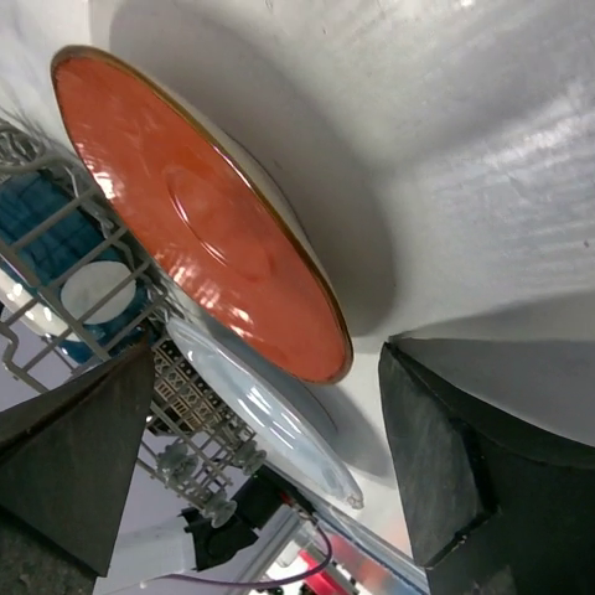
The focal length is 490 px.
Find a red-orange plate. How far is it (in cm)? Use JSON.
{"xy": [175, 185], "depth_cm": 14.8}
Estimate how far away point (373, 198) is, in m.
0.104
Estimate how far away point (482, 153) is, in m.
0.076
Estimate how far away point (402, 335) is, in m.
0.137
